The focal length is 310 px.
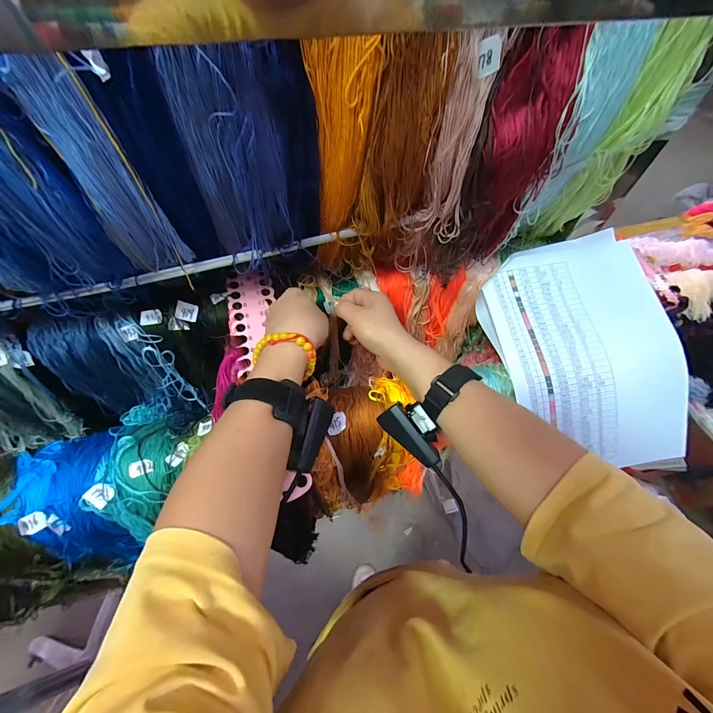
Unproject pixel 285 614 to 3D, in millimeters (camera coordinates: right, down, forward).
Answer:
(-256, 925, 1126)

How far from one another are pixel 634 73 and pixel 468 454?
1.182 ft

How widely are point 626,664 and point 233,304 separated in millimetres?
432

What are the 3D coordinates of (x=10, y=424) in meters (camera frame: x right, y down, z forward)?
(-0.464, 0.091, 0.421)

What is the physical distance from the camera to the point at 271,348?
277mm

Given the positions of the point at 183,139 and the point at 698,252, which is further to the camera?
the point at 698,252

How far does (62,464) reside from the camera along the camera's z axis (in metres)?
0.32

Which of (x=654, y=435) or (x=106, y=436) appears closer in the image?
(x=106, y=436)

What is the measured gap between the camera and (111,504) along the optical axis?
315 mm

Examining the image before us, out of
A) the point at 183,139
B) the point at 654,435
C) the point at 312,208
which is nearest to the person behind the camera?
the point at 183,139

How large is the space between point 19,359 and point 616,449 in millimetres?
720

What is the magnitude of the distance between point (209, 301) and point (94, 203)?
0.510ft

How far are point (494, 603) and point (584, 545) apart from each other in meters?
0.08

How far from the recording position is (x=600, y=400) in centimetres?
37.5

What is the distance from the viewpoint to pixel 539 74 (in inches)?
9.81

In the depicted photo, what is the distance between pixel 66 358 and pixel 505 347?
52.7cm

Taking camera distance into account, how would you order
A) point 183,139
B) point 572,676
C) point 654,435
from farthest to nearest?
point 654,435
point 183,139
point 572,676

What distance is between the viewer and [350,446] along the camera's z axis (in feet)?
1.15

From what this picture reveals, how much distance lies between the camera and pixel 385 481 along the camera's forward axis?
1.649 ft

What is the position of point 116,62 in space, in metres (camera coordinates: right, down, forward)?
(-0.143, -0.175, 0.187)

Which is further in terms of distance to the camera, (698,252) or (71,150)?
(698,252)

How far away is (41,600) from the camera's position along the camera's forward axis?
0.38 metres

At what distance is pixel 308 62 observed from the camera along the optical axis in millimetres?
212
